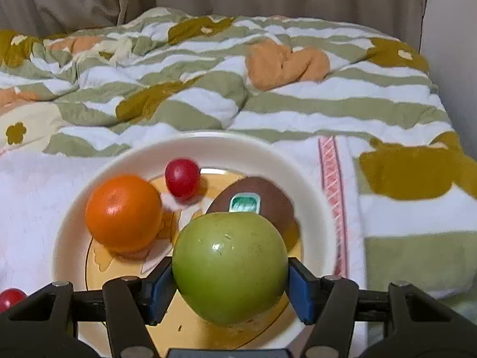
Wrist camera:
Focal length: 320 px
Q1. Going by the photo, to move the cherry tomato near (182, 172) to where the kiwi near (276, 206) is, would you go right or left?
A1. Right

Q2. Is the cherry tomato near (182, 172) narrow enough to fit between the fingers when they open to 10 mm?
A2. No

